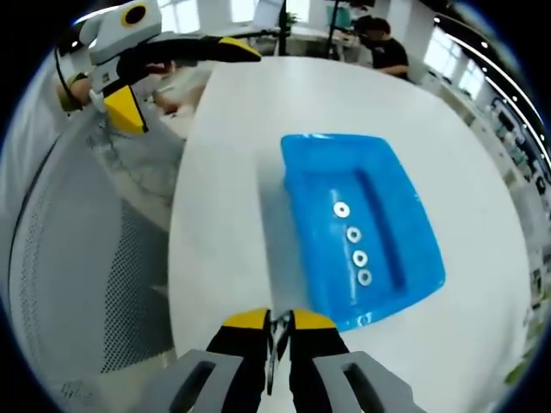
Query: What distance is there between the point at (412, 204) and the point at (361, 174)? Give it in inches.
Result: 3.3 in
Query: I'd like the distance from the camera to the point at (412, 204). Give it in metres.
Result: 0.139 m
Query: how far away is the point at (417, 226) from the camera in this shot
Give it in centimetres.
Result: 13.5 cm
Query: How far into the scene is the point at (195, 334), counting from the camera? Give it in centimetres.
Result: 13.1 cm
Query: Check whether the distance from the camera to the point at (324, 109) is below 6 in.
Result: no
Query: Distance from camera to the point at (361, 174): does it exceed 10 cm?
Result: yes
